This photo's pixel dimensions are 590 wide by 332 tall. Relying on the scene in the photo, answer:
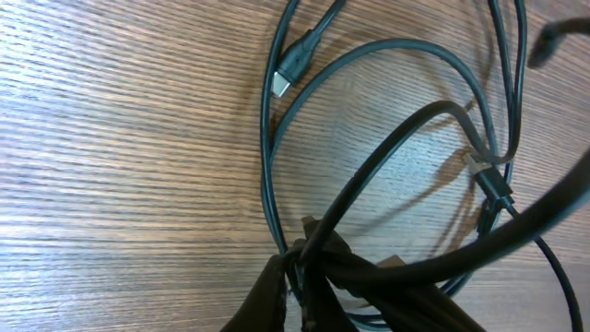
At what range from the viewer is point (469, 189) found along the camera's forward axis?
179 millimetres

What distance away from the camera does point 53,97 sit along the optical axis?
0.097m

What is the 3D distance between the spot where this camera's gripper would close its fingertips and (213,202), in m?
0.049

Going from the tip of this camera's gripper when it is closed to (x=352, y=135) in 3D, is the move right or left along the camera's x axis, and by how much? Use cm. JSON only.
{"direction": "right", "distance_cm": 2.8}

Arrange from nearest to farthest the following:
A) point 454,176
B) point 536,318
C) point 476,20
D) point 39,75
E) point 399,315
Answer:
point 399,315 < point 39,75 < point 476,20 < point 454,176 < point 536,318

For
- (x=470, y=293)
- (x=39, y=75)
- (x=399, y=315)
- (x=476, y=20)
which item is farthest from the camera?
(x=470, y=293)

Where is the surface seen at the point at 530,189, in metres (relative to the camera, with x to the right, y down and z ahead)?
(0.159, 0.015, 0.200)

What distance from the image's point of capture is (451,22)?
143 mm

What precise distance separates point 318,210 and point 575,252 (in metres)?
0.245

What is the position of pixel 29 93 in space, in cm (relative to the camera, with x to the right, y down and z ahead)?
(-8.6, -2.4, 9.5)

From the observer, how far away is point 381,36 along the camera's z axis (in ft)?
0.434

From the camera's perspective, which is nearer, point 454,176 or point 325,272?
point 325,272

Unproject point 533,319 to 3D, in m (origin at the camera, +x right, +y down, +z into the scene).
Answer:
(0.201, 0.129, 0.250)

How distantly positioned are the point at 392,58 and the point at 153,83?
102 millimetres

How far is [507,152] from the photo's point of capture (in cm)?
17.9

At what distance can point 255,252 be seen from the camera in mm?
139

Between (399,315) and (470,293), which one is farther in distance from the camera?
(470,293)

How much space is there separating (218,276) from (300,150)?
6.8 cm

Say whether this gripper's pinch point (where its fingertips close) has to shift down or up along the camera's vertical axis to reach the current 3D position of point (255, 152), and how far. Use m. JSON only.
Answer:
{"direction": "up", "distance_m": 0.040}

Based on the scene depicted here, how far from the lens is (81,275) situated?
4.55 inches

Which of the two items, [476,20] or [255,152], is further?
[476,20]

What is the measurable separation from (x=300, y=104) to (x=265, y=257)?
0.073 meters

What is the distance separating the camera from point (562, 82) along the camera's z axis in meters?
0.182

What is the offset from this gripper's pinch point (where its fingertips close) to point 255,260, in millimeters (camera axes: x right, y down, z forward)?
(-18, 10, 45)

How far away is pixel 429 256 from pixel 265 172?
123 millimetres

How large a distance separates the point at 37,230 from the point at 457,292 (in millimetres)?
227

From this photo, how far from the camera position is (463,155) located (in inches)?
6.67
